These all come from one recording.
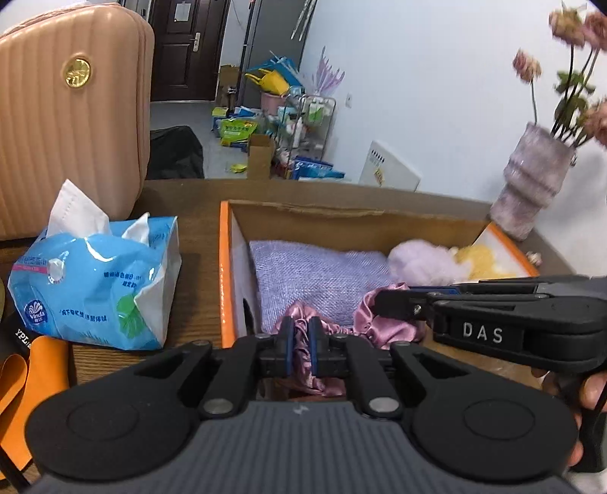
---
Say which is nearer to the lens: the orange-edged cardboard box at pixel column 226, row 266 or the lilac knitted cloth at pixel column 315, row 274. The orange-edged cardboard box
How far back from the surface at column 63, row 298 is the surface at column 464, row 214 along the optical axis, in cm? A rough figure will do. About 35 centimetres
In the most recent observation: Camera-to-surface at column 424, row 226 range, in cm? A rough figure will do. About 28 centimetres
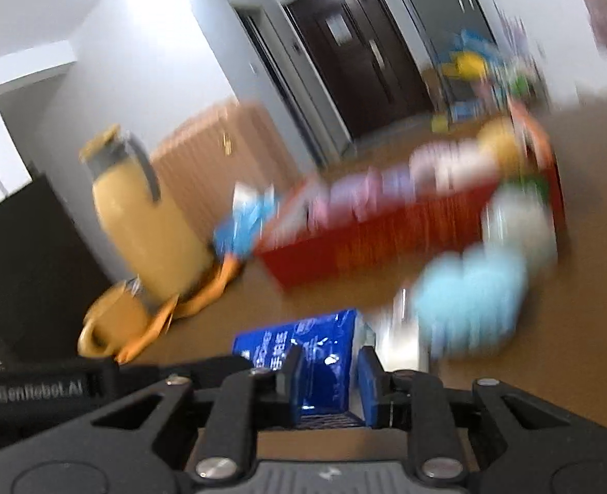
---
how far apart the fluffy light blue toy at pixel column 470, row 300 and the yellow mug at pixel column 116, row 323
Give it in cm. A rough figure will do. About 52 centimetres
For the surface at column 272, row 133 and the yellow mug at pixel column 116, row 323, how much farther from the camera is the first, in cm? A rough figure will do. About 19 centimetres
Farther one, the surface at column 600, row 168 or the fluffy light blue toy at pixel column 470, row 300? The surface at column 600, row 168
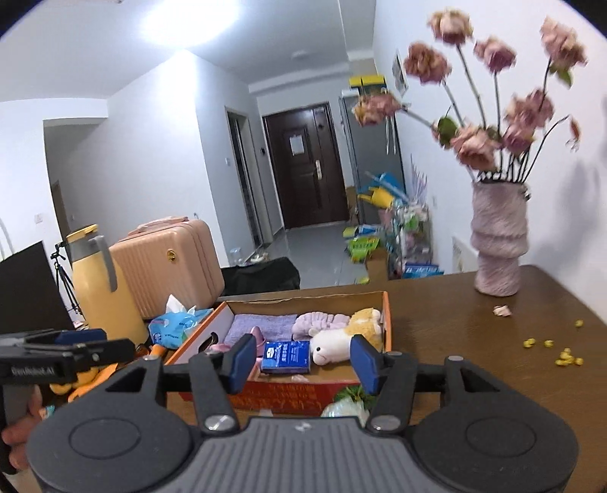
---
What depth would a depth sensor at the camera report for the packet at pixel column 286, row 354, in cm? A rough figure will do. About 43 centimetres
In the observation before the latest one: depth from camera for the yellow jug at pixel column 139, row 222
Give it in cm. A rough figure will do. About 60 centimetres
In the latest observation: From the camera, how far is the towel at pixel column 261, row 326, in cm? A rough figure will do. About 51 centimetres
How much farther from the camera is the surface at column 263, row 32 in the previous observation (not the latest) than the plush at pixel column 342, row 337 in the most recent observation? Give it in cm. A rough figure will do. 340 centimetres
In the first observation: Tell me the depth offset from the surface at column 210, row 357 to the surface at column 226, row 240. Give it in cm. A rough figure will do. About 9 centimetres
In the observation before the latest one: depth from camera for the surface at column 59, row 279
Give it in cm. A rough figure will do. About 56 centimetres
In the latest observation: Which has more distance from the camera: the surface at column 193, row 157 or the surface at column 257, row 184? The surface at column 257, row 184
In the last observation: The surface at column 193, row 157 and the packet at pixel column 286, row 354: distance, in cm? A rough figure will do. About 277 centimetres
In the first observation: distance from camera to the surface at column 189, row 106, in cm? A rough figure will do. About 338 centimetres
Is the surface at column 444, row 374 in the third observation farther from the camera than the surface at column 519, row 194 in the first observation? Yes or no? No
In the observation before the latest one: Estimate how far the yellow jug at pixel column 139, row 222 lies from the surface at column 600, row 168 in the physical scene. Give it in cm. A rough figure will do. About 66 centimetres
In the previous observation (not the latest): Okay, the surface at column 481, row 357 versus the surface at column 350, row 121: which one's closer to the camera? The surface at column 481, row 357
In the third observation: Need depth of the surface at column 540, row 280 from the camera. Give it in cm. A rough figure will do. About 50 centimetres
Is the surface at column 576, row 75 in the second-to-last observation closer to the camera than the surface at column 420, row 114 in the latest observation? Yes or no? Yes
